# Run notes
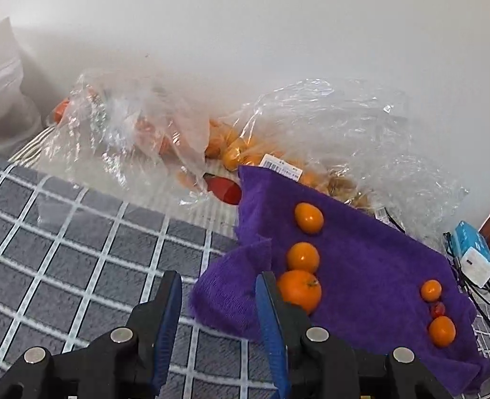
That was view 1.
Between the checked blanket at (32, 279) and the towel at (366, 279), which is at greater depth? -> towel
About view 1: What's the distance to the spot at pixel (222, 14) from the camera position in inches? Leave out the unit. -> 14.8
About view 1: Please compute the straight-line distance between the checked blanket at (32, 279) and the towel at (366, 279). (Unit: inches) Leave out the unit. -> 13.5
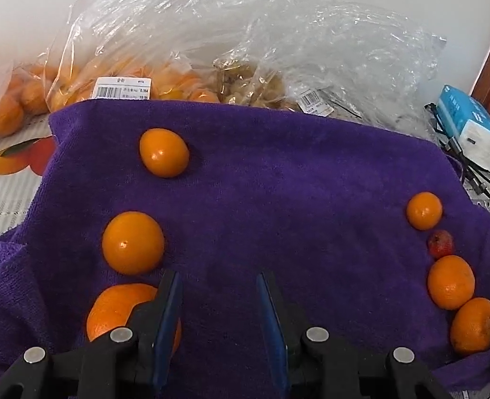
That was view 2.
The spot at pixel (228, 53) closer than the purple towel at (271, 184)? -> No
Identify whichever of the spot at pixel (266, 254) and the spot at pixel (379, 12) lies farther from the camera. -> spot at pixel (379, 12)
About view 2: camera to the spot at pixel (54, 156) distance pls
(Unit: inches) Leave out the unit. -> 6.1
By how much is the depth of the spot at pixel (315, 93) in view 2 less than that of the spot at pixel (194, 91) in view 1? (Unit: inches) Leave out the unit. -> 7.3
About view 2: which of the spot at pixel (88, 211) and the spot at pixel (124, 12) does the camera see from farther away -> spot at pixel (124, 12)
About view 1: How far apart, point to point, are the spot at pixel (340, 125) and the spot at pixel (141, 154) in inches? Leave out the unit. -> 11.8
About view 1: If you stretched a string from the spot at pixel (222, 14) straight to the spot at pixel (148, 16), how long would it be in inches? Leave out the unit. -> 4.5
